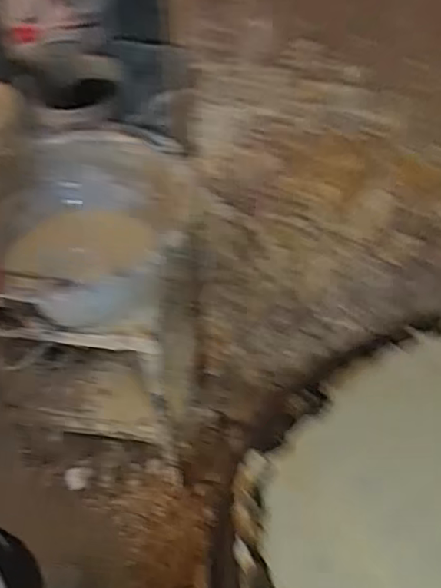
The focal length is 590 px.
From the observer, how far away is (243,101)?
756 millimetres

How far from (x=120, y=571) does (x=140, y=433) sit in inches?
12.56

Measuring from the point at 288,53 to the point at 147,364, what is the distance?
0.466 metres

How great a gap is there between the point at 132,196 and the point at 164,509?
2.142 ft

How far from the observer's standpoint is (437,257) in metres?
0.864

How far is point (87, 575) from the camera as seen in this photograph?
1.121 metres

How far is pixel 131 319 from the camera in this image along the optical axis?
917mm

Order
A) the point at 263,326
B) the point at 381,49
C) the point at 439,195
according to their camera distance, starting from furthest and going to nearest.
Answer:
1. the point at 263,326
2. the point at 439,195
3. the point at 381,49

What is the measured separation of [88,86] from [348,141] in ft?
2.511

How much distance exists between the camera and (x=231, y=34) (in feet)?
2.301

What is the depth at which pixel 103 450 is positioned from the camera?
4.123ft

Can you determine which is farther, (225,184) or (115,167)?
(115,167)

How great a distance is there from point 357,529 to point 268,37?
51.0 cm

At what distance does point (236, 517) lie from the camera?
529mm

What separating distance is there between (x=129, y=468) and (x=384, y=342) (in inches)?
30.53

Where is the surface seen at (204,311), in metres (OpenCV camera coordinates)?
(-0.030, 0.043, 1.071)

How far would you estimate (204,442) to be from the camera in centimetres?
128.1

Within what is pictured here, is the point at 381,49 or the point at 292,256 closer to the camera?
the point at 381,49

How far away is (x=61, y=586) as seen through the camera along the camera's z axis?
3.590 ft

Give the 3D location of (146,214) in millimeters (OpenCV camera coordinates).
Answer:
(-117, -108, 960)

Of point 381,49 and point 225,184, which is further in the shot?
point 225,184

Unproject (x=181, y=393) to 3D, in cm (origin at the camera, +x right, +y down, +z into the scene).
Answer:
(-7.7, 20.0, 112.7)

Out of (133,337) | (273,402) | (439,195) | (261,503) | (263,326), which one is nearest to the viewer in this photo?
(261,503)
